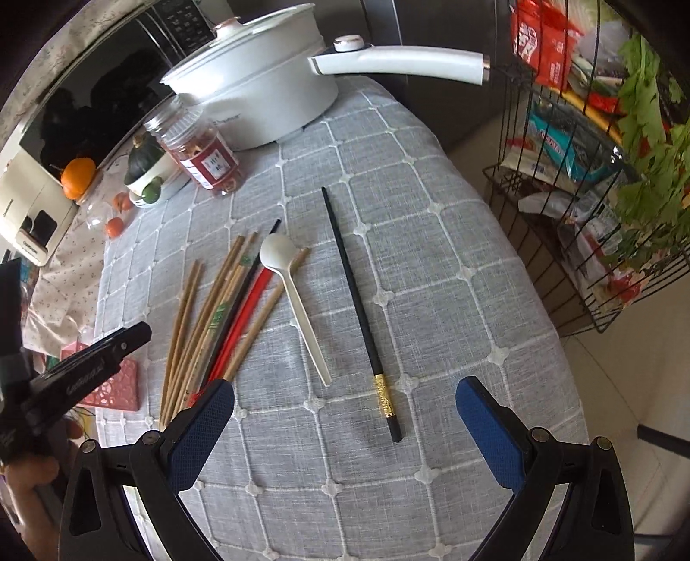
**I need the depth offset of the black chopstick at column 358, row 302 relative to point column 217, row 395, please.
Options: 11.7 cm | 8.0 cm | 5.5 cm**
11.7 cm

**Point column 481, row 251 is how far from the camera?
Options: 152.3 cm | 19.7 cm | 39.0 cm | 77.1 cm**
19.7 cm

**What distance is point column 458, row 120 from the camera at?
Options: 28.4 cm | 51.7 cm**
51.7 cm

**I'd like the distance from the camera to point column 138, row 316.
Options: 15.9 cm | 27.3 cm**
27.3 cm

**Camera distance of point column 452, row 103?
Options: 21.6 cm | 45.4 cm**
45.4 cm

